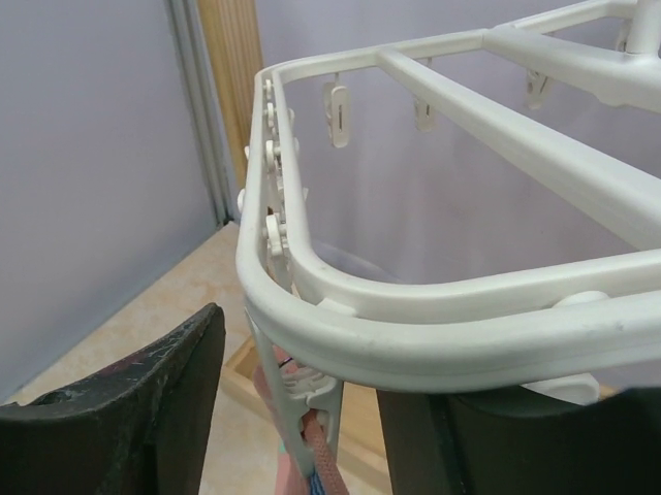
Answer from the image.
farther from camera: point [357, 469] or point [383, 254]? Answer in a sentence.
Point [383, 254] is more distant.
How far into the scene is point [181, 334], counting from the camera? Tell me briefly.
About 0.109 m from the camera.
Point [21, 113] is how far from the camera? Tell me briefly.
Estimated at 0.512 m.
How far is it from point [383, 254] over to point [122, 459]? Answer in a sentence.
I get 0.687 m.
Work out how much farther point [128, 225] lies from the camera than point [122, 459] does. Tell me briefly.
0.647 m.
Tell me the distance between point [181, 334] and point [202, 182]. Answer in a sentence.
They're about 0.753 m apart.
Determine whether point [202, 182] is located at a distance greater than 0.5 m from the camera. Return a boolean.
true
